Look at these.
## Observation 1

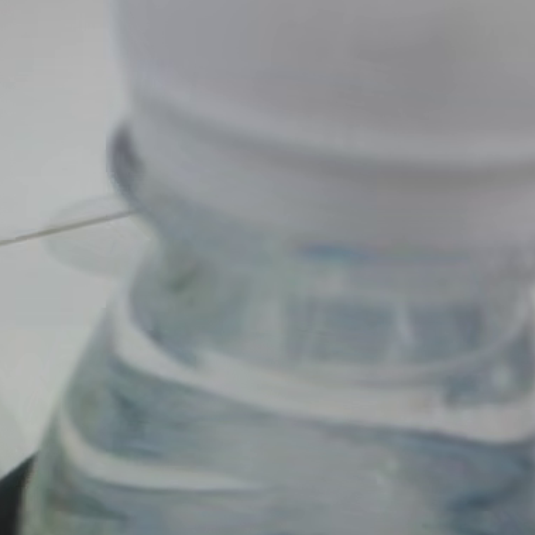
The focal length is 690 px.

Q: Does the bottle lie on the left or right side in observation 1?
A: right
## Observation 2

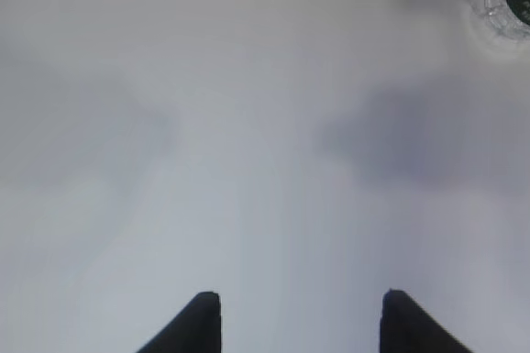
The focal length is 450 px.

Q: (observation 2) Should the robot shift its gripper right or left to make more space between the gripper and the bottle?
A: left
